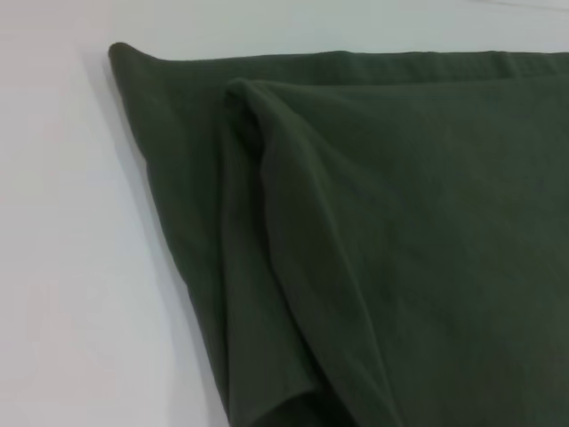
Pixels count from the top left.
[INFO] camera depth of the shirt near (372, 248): 26.3 cm
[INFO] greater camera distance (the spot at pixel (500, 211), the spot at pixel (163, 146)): The spot at pixel (500, 211)
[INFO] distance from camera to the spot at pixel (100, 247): 21.8 cm
